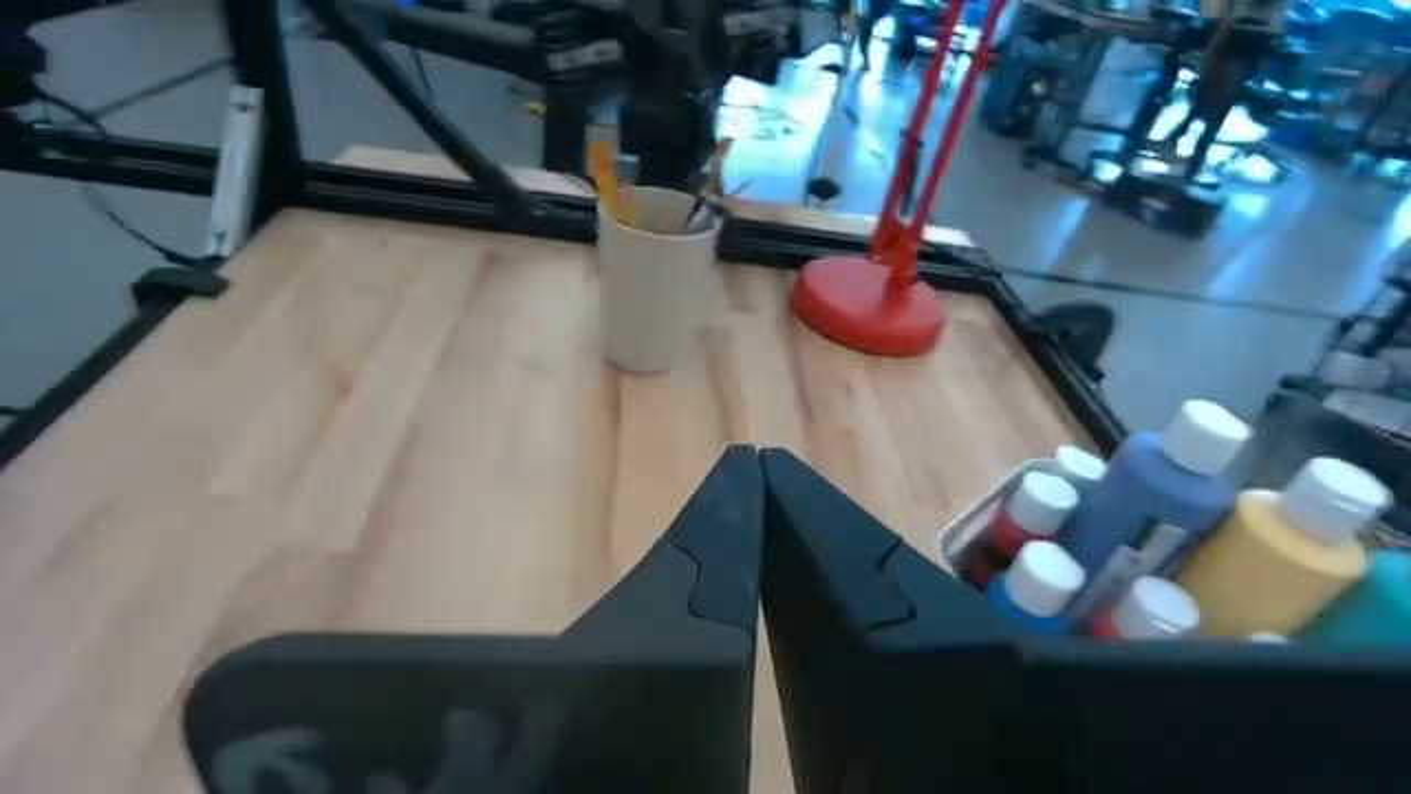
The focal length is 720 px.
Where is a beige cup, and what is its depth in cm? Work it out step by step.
Location: (658, 287)
Edges: (659, 188), (659, 371)
Size in the image = 371 − 188 = 183 px
True size ≈ 13.5 cm
Depth = focal length × true size / size in the image = 720 × 13.5 / 183 = 53.1 cm
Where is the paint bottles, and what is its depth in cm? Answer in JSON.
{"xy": [1167, 497], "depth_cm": 31.2}
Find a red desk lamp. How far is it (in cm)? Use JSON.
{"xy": [869, 307], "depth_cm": 65.1}
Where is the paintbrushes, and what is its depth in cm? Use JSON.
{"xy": [605, 179], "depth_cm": 45.6}
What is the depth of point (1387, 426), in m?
2.18
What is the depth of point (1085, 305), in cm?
69.1
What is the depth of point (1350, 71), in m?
4.24
